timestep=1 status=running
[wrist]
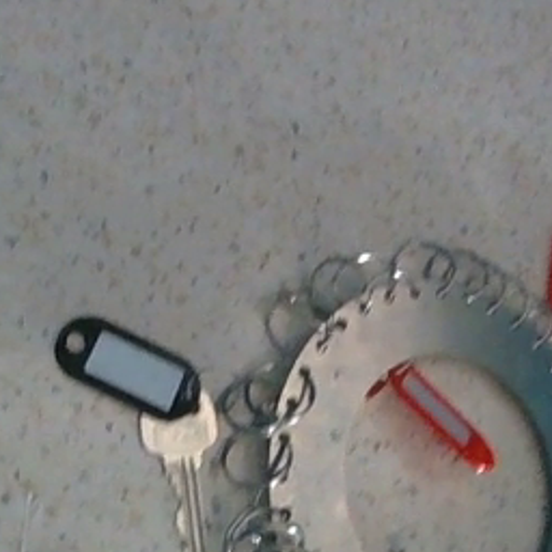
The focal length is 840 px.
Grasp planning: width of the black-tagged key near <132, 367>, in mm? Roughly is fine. 20 mm
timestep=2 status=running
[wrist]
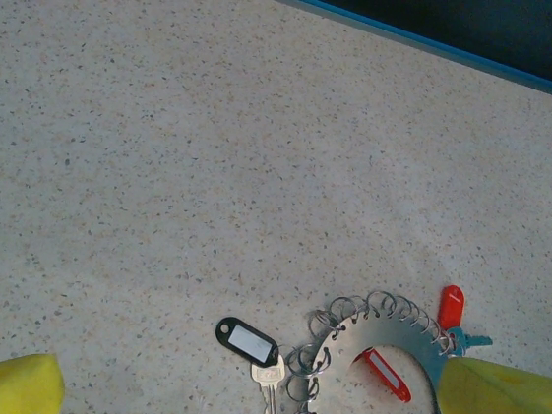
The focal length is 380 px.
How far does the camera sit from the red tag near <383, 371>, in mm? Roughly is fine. 286 mm
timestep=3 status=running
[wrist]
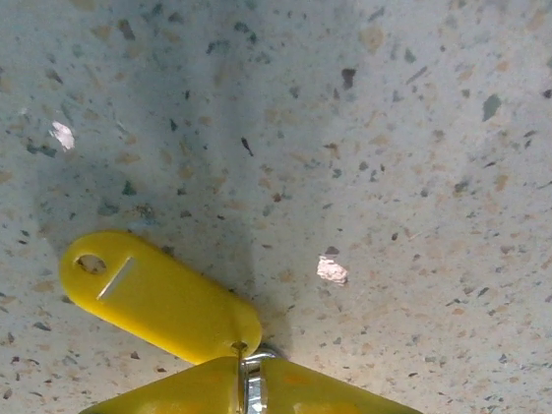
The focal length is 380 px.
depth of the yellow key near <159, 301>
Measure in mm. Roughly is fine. 84 mm
